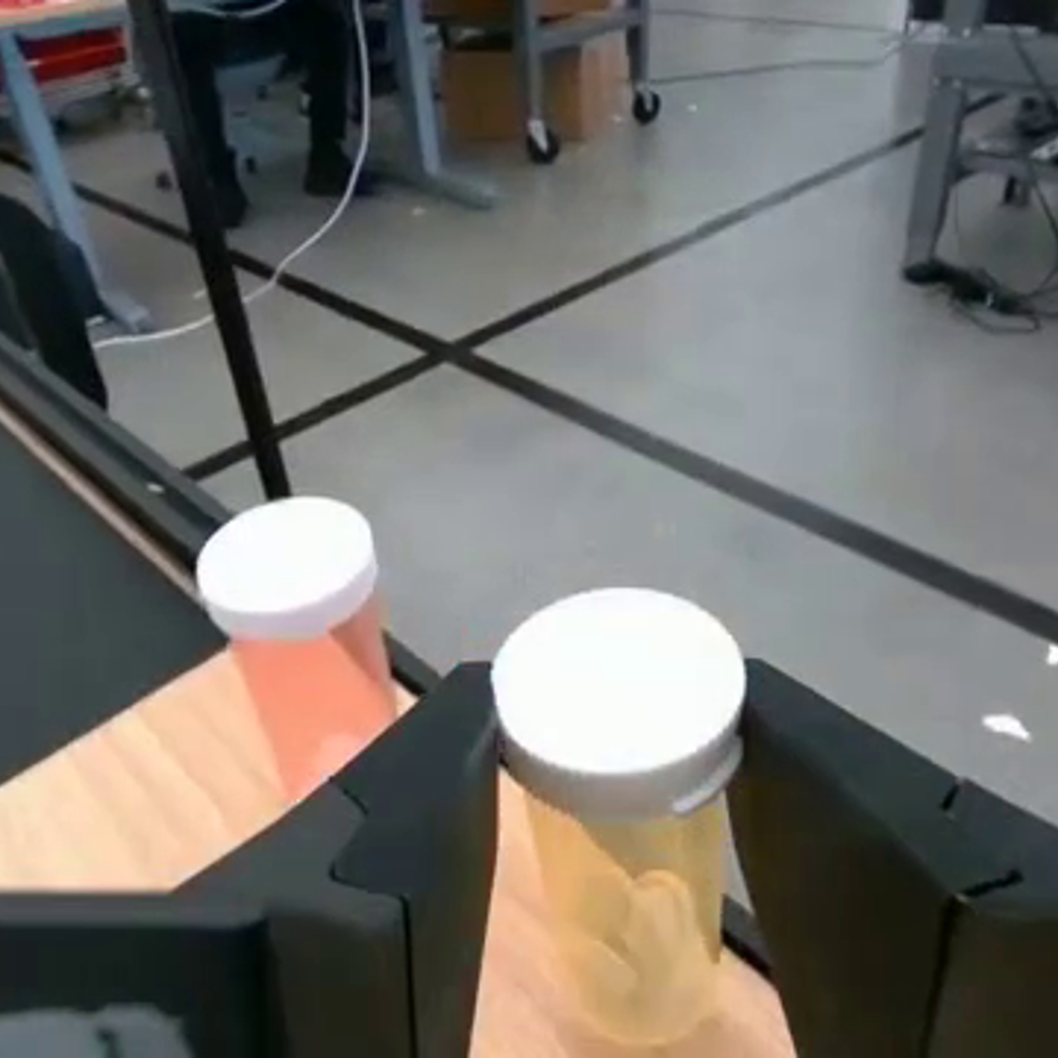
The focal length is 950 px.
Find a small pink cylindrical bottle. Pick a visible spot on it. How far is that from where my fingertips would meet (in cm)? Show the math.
Where the fingertips would meet: pixel (604, 696), depth ≈ 10.9 cm
Small pink cylindrical bottle: pixel (289, 559), depth ≈ 14.4 cm
Ahead = object depth - fingertip depth = 14.4 - 10.9 = 3.5 cm
Right of the fingertips ≈ -4.4 cm
Down from the fingertips ≈ -1.5 cm
Total distance = √(ahead² + right² + down²) = √(3.5² + (-4.4)² + (-1.5)²) = 5.8 cm
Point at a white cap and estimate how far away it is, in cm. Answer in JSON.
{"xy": [615, 677], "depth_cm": 10.2}
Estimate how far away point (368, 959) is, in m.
0.050
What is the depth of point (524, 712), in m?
0.100
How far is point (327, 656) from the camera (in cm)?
14.5
